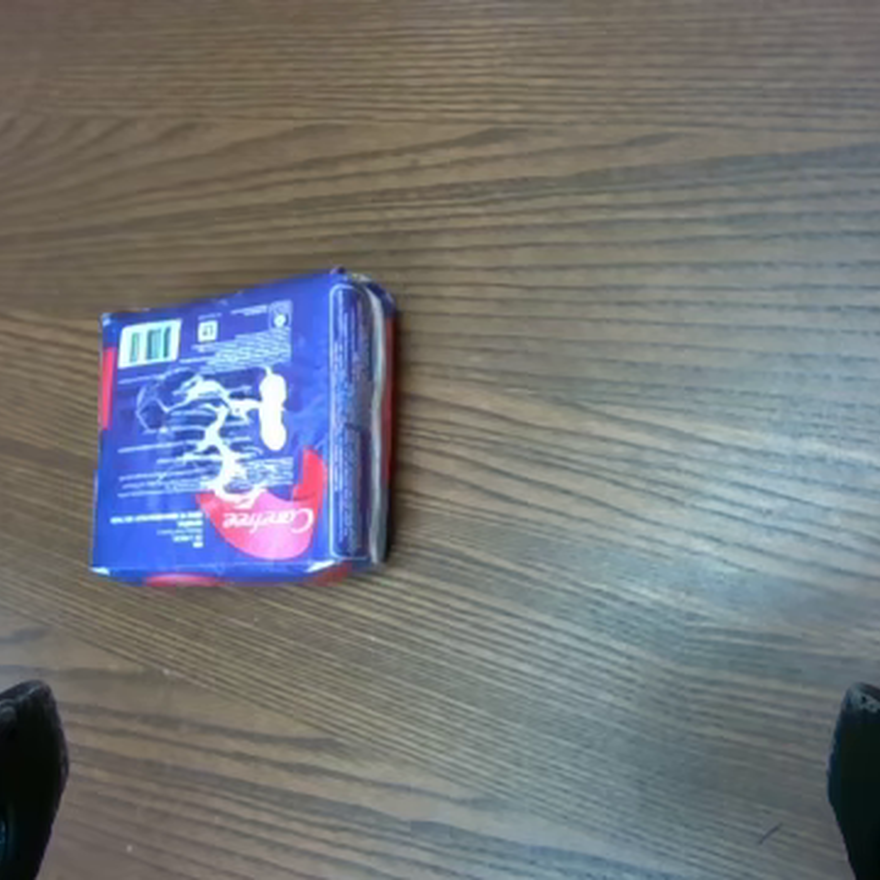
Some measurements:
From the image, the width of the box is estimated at 126 mm.
